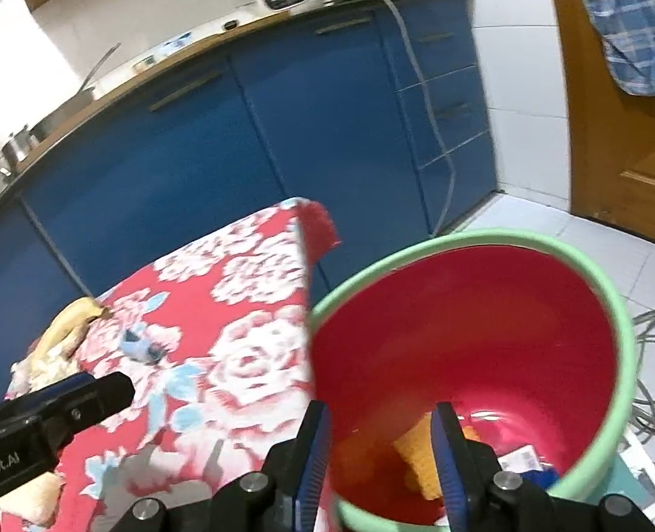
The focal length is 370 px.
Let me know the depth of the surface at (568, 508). 2.2 inches
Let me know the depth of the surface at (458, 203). 45.6 inches
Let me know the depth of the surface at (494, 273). 11.5 inches
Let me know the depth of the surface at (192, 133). 25.8 inches
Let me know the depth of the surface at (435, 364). 14.8 inches
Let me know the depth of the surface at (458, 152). 42.6 inches
